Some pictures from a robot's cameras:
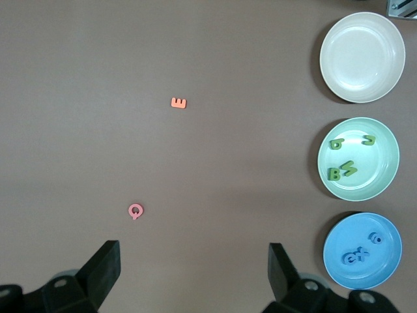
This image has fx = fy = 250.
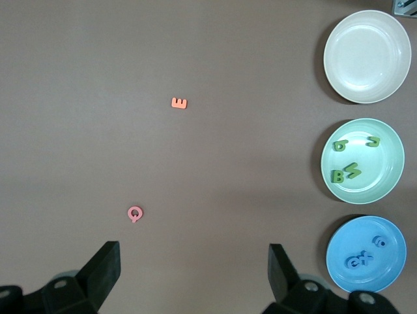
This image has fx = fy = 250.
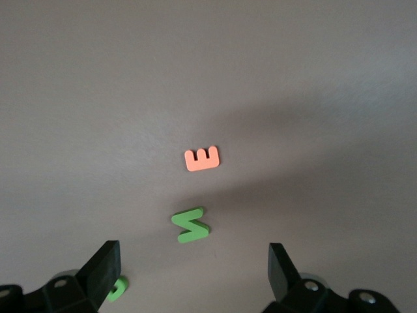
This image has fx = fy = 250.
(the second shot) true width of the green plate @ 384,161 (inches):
7.8
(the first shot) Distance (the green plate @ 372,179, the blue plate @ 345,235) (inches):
6.0
